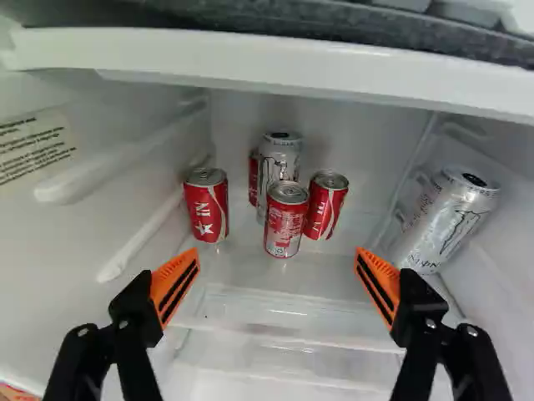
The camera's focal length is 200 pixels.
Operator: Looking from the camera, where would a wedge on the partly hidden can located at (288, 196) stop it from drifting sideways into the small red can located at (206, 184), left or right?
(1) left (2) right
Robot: (1) left
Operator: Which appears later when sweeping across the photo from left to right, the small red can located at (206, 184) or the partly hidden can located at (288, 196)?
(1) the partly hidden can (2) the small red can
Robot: (1) the partly hidden can
